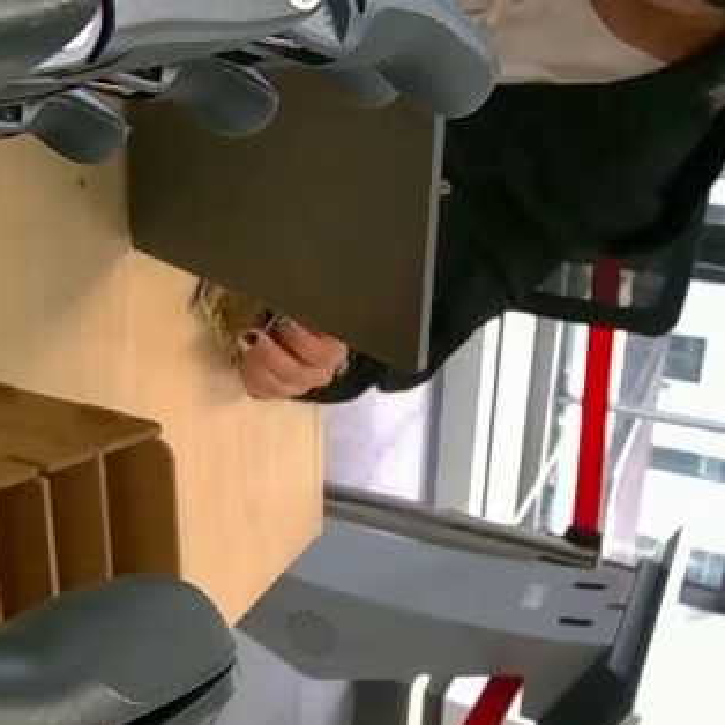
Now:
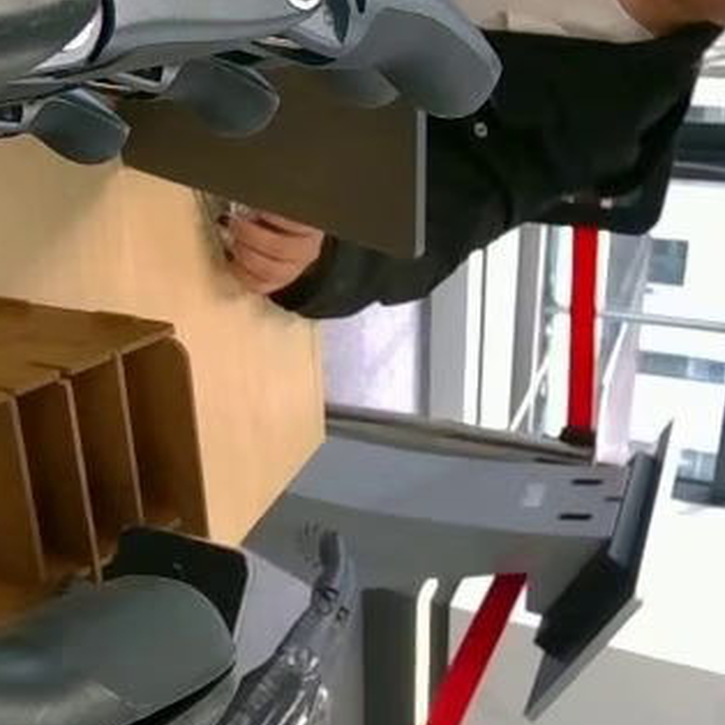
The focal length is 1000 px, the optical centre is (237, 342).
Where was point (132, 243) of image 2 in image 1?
[134, 331]
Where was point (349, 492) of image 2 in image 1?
[345, 578]
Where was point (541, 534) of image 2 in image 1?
[540, 638]
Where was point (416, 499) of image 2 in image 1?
[413, 591]
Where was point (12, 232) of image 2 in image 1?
[9, 310]
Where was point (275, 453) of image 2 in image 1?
[270, 536]
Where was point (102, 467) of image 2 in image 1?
[79, 566]
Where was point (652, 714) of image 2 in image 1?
out of view
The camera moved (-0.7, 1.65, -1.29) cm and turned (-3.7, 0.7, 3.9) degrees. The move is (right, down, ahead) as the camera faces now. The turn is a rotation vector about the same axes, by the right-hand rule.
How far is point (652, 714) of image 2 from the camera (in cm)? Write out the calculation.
Same point in image 1: out of view, so can't triangulate
Depth ≈ 228.5 cm
